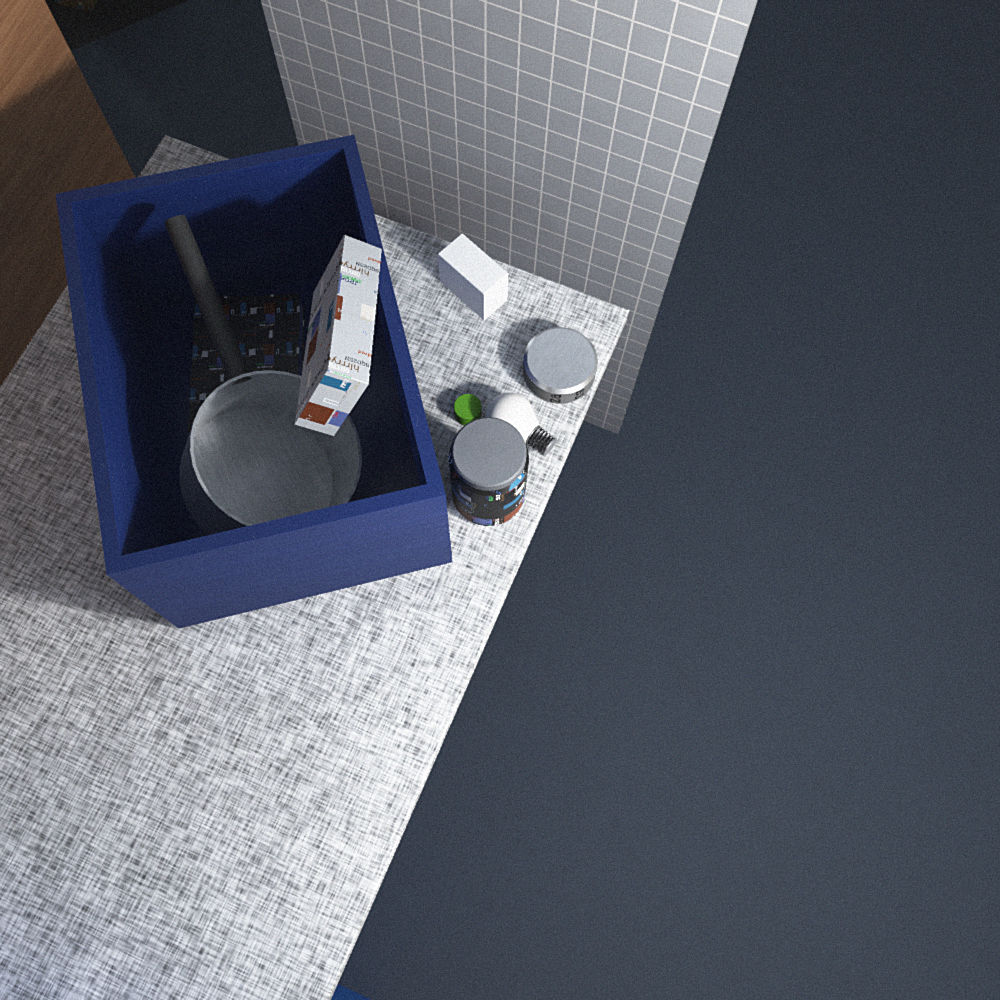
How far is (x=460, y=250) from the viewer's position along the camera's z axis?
1172 millimetres

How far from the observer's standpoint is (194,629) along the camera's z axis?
1.08 metres

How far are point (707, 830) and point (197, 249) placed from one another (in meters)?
1.45

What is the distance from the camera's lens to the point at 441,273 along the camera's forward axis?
1.21m

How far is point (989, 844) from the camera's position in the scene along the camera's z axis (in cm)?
192.9

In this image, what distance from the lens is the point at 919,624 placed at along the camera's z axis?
6.785 ft

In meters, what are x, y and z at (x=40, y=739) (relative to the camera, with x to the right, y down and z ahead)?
(-0.471, 0.246, 1.043)

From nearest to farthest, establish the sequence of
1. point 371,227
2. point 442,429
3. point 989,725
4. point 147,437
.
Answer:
point 371,227
point 147,437
point 442,429
point 989,725

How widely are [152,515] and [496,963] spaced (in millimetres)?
1215

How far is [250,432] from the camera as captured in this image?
1094 millimetres

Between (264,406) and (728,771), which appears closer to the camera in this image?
(264,406)

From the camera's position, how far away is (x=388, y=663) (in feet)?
3.52

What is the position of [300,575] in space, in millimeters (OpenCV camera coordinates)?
(-200, 76, 1017)

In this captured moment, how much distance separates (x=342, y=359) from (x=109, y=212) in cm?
33.1

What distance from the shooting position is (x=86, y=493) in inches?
44.55

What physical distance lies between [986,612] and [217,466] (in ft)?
5.45

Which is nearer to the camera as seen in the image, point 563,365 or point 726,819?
point 563,365
